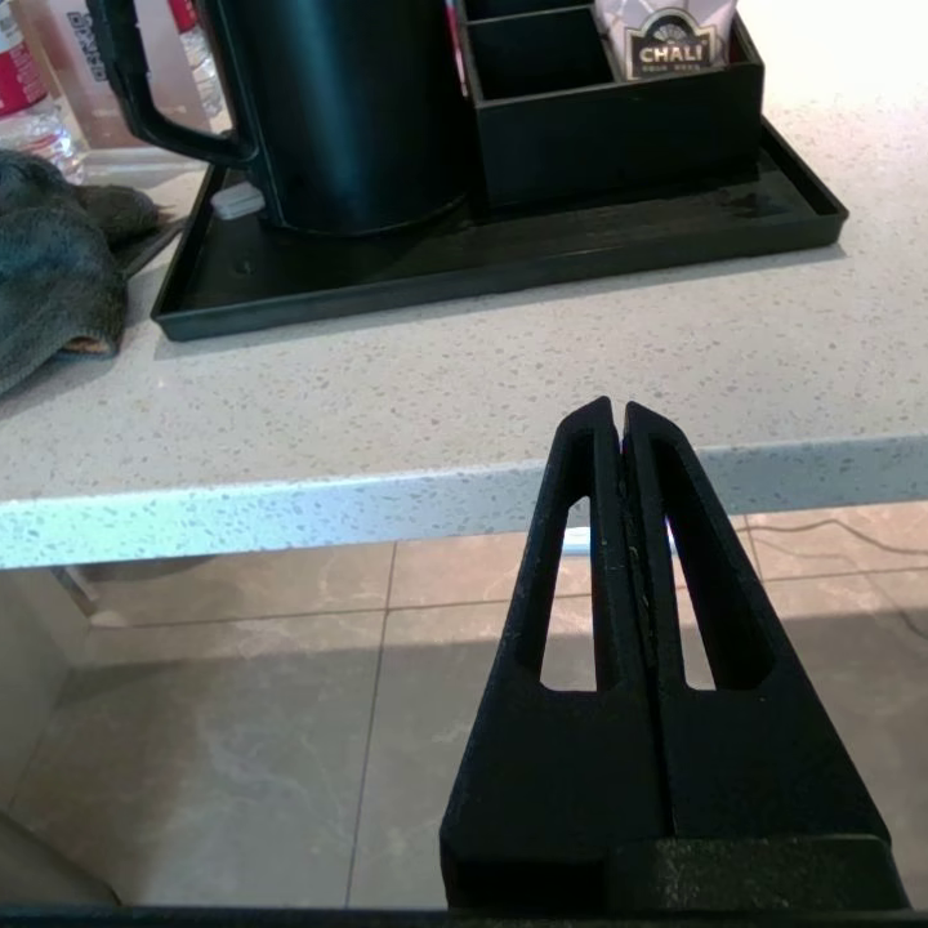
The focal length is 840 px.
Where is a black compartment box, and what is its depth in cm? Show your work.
Pixel: (588, 133)
Opposite edges: (473, 105), (763, 76)
Size in the image = sqrt((763 - 473)^2 + (105 - 76)^2) = 291 px
True size ≈ 16.3 cm
Depth = focal length * true size / size in the image = 840 * 16.3 / 291 = 47.1 cm
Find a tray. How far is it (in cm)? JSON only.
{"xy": [255, 279], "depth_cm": 46.0}
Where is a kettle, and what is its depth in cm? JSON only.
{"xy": [347, 143], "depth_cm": 44.7}
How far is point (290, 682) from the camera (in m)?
1.294
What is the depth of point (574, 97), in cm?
45.7
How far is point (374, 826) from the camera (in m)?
1.124
